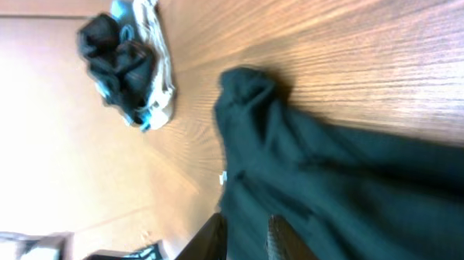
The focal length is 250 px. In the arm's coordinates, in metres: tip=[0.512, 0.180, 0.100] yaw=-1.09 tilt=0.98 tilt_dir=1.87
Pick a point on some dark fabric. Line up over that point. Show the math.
Dark fabric: pixel (382, 196)
Spot straight below the gripper: (392, 165)
Error right in the picture ≈ 0.002 m
Error up in the picture ≈ -0.017 m
Picture right, in the arm's axes = (cos(yaw), sin(yaw)) = (cos(-1.09), sin(-1.09)) = (0.462, -0.887)
Picture up, in the arm's axes = (-sin(yaw), cos(yaw)) = (0.887, 0.462)
Move = error right × picture right + error up × picture up = 0.002 × (0.462, -0.887) + (-0.017) × (0.887, 0.462) = (-0.014, -0.010) m
Target = tip + move = (0.512, 0.180) + (-0.014, -0.010) = (0.498, 0.170) m
Distance to move = √((-0.014)² + (-0.010)²) = 0.017 m
Lined up before the move (within 0.02 m)? 0.017 < 0.02, so yes
